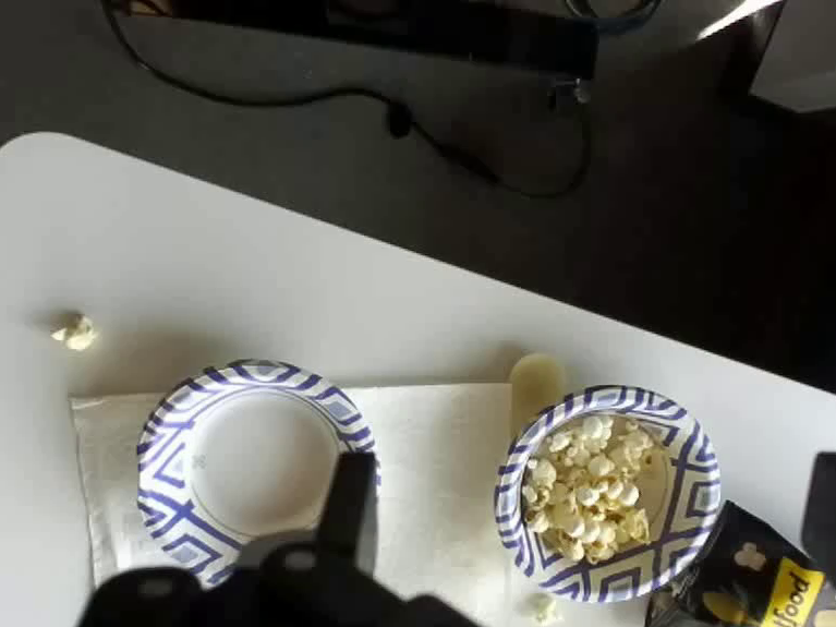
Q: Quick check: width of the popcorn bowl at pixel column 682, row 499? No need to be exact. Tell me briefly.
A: The popcorn bowl at pixel column 682, row 499: about 15 centimetres.
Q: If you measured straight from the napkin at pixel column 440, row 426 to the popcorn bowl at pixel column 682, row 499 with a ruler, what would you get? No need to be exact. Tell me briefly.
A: The distance is about 17 centimetres.
